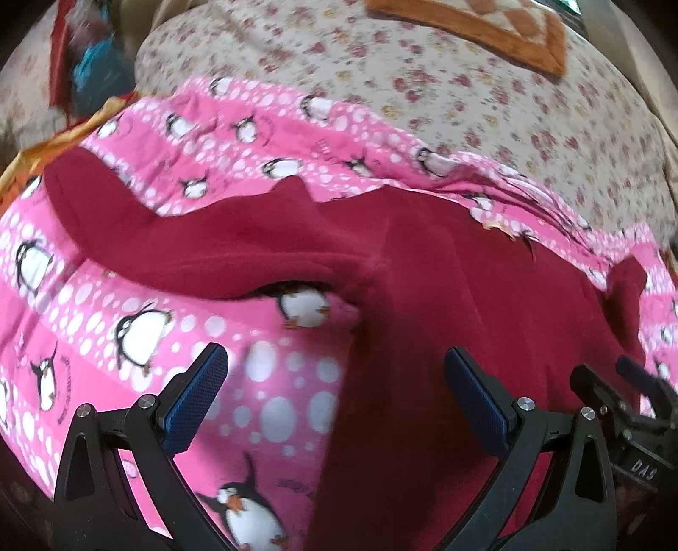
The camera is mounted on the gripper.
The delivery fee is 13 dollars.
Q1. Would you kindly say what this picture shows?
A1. The picture shows black robotic grippers in front of a dark red garment laid on a pink penguin-print cloth.

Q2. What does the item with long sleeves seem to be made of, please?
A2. Soft fabric, possibly fleece

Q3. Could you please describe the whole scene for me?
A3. A dark red long-sleeved garment is spread out on pink fabric printed with penguins and pale dots. Behind it is a rounded surface covered in floral fabric, with a brown-edged patterned cloth on top. Black gripper fingers with dark blue pads reach in from the bottom and right edges.

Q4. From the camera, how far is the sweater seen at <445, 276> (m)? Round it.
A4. 0.17 m

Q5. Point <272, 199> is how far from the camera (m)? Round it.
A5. 0.19 m

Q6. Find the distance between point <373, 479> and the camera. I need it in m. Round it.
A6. 0.09 m

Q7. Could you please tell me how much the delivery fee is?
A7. 13 dollars

